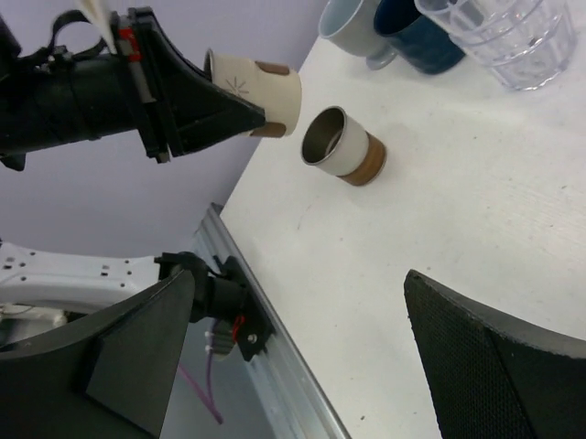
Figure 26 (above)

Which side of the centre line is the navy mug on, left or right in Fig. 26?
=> right
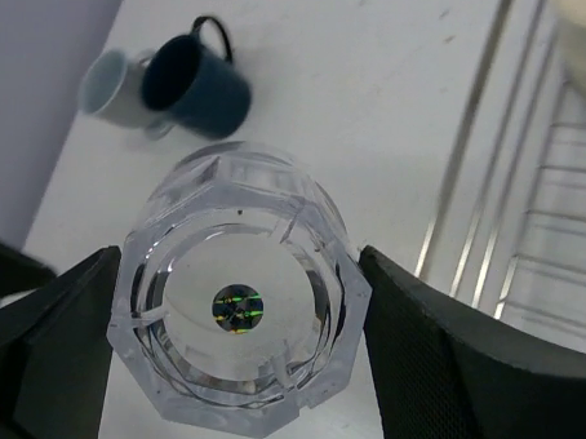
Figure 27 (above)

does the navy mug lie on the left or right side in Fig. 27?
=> left
